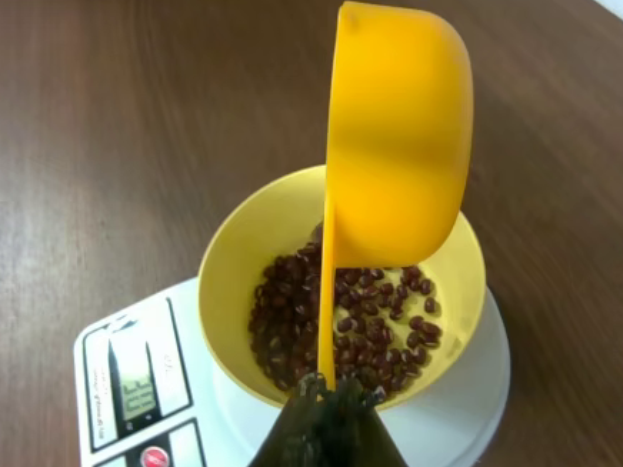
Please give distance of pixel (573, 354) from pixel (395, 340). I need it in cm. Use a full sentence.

Going straight from pixel (573, 354) to pixel (395, 340) covers 10.6cm.

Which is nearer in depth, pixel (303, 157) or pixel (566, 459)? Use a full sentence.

Of pixel (303, 157) and pixel (566, 459), the shallower in depth is pixel (566, 459).

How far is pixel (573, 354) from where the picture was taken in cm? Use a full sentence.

The z-distance from the camera to pixel (573, 354) is 24.2cm.

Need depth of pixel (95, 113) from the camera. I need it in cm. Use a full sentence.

Pixel (95, 113) lies at roughly 42.3cm from the camera.

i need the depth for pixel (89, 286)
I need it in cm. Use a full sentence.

In camera coordinates, pixel (89, 286) has a depth of 31.4cm.

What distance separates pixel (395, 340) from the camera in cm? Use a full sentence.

The estimated depth of pixel (395, 340) from the camera is 21.6cm.

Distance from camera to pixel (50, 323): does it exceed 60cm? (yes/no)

No.

